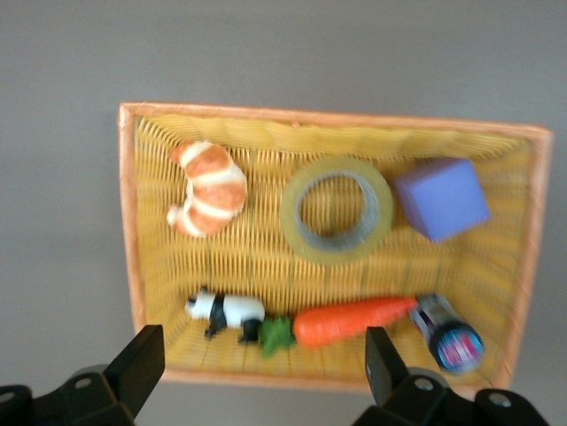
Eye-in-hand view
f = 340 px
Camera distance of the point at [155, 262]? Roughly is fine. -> 369 mm
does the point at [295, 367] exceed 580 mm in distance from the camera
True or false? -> False
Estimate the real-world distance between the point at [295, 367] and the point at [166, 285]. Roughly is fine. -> 171 mm
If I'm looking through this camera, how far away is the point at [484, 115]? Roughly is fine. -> 368 mm
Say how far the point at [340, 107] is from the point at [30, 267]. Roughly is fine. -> 407 mm
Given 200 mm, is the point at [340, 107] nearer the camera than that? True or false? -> False
